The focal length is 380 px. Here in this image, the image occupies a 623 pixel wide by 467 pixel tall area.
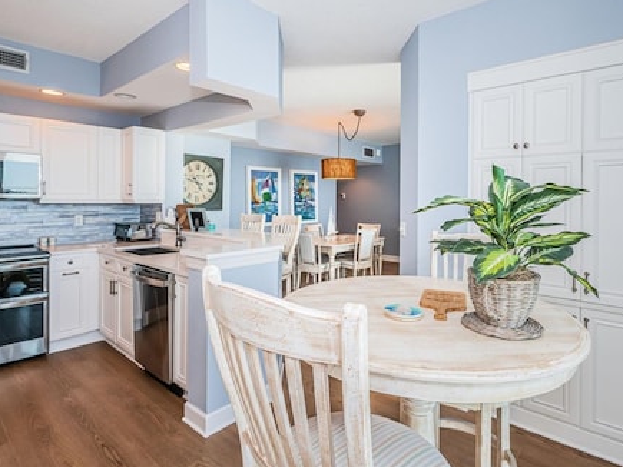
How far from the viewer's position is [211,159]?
214 inches

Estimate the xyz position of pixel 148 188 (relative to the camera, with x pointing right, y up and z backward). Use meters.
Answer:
(-1.65, 0.46, -3.99)

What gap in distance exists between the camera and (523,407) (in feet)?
6.93

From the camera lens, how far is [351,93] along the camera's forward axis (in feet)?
14.3

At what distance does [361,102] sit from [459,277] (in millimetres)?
3096

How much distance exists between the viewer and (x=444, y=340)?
1.03m

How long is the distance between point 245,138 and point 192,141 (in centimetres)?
69

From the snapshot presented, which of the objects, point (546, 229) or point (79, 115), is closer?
point (546, 229)

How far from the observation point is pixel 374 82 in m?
3.95

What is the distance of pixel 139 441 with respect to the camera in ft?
6.91

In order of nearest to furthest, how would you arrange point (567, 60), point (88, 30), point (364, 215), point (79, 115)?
point (567, 60) → point (88, 30) → point (79, 115) → point (364, 215)

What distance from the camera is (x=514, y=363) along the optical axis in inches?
34.4

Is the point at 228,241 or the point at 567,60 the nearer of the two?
the point at 567,60

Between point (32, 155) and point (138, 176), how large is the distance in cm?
83

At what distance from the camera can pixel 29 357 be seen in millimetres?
3169

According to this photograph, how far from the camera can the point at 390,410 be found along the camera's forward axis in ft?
7.66

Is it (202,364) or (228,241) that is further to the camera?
(228,241)

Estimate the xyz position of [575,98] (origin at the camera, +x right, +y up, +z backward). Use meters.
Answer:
(1.40, 0.72, -1.91)

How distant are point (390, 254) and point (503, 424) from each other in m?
6.93

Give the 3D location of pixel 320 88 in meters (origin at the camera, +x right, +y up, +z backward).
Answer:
(0.11, 1.60, -4.16)

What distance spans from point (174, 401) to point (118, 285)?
1.18m

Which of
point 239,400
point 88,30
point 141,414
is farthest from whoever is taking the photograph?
point 88,30

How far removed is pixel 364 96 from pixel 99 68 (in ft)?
8.81
